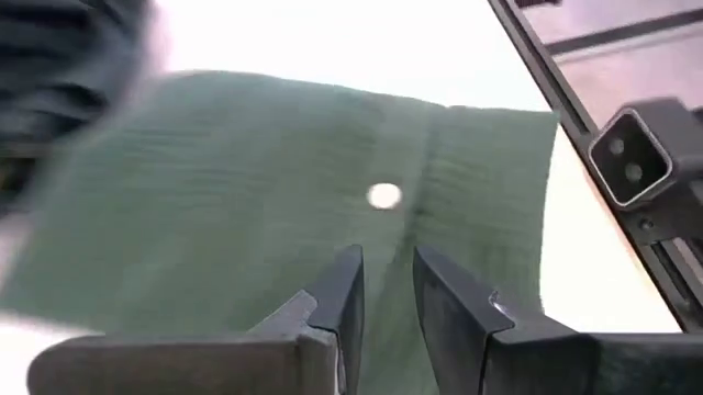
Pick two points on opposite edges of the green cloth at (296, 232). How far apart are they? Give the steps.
Physical size ≈ 32.6 cm
Opposite edges: (41, 200), (538, 264)
Size in pixels = sqrt((538 - 41)^2 + (264 - 200)^2) = 501 px
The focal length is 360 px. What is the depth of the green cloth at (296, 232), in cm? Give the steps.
Distance = focal length * physical size / size in pixels = 360 * 32.6 / 501 = 23.4 cm
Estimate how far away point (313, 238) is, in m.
0.224
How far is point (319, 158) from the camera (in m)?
0.252
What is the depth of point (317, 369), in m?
0.041
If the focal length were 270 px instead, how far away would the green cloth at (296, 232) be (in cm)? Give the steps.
Distance = focal length * physical size / size in pixels = 270 * 32.6 / 501 = 17.6 cm
